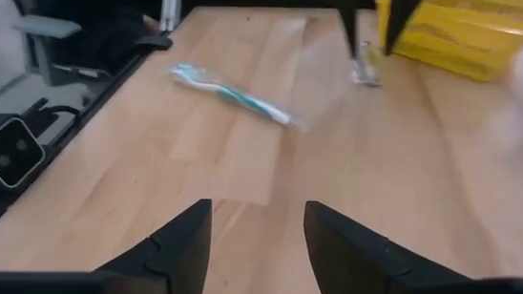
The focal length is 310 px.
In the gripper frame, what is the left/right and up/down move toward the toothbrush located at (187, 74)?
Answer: Left: 64 millimeters, up: 22 millimeters
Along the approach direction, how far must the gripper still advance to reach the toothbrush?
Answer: 261 millimeters
